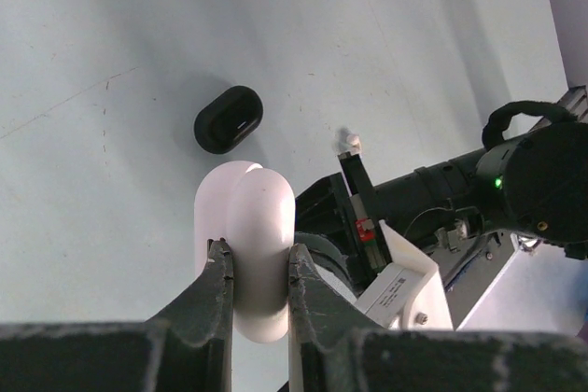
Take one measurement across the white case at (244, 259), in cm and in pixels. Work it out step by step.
Physical size ≈ 6.4 cm
Opposite edges: (244, 161), (244, 336)
Size in pixels = 336 - 161 = 175 px
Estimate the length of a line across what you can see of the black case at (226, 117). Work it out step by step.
Physical size ≈ 3.9 cm
Opposite edges: (212, 102), (245, 138)
Size in pixels = √((245 - 212)² + (138 - 102)²) = 49 px
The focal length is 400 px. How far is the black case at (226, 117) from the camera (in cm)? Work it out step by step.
Distance = focal length · physical size / size in pixels = 400 · 3.9 / 49 = 31.8 cm
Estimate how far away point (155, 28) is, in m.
0.310
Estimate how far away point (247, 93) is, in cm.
33.5
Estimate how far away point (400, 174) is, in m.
0.473
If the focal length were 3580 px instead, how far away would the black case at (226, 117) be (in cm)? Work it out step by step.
Distance = focal length · physical size / size in pixels = 3580 · 3.9 / 49 = 284.9 cm
